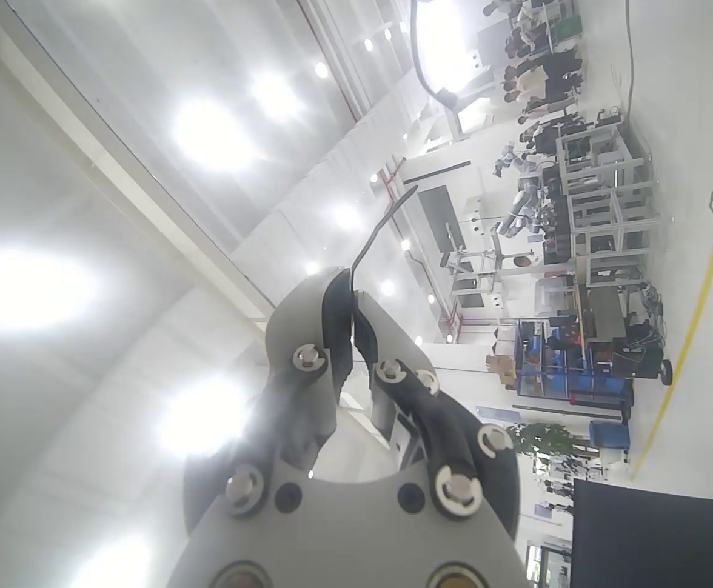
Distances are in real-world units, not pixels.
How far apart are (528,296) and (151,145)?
814.0 cm

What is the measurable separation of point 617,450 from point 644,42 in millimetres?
5013

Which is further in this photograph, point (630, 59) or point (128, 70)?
point (128, 70)

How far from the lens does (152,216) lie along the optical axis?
167.89 inches

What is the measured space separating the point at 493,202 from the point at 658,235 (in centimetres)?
533.2

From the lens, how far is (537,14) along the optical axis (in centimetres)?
556.7

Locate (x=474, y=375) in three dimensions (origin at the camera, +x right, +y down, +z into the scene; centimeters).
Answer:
(203.0, 140.2, 494.7)

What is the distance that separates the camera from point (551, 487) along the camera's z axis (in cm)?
517.0

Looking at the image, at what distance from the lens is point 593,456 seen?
4.34 metres

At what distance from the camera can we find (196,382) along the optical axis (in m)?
4.36

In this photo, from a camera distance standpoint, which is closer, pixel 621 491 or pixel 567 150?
pixel 621 491

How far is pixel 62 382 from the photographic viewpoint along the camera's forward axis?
134.21 inches

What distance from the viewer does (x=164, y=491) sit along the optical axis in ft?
12.33

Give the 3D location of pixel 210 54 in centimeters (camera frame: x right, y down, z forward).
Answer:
(-236.7, -389.0, 447.3)

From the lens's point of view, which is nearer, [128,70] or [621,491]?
[621,491]

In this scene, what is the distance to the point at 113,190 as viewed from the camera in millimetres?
4065

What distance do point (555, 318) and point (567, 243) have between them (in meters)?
1.12

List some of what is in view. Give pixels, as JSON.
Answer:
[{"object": "tie", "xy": [378, 227]}]
